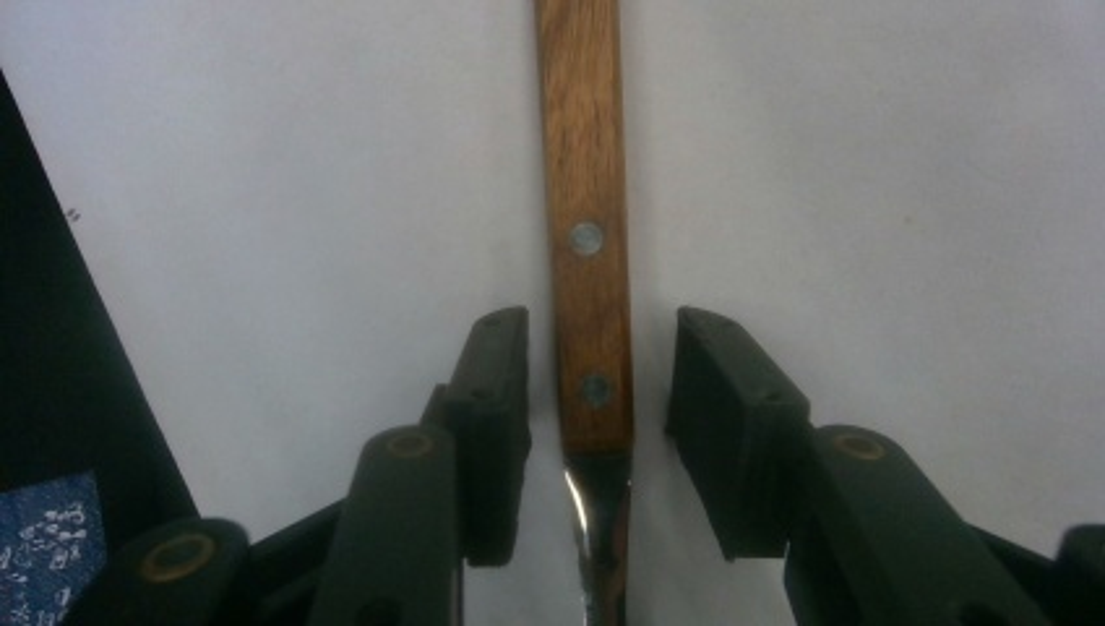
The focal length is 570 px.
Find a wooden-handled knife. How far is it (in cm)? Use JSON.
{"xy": [582, 207], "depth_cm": 10.3}
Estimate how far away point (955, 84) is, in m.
0.110
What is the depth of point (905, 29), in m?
0.111
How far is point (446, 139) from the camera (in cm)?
11.8
